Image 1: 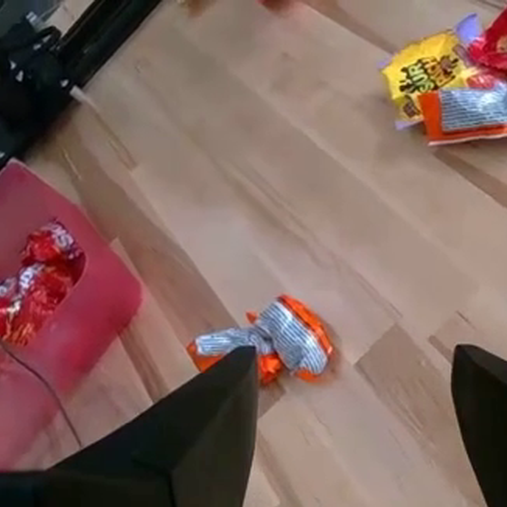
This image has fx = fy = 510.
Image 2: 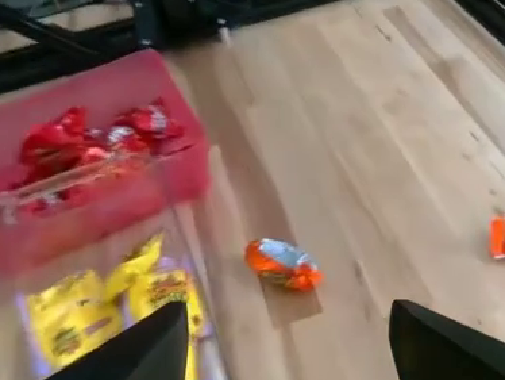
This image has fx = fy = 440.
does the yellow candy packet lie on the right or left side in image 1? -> Right.
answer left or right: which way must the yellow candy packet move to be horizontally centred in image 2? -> Right.
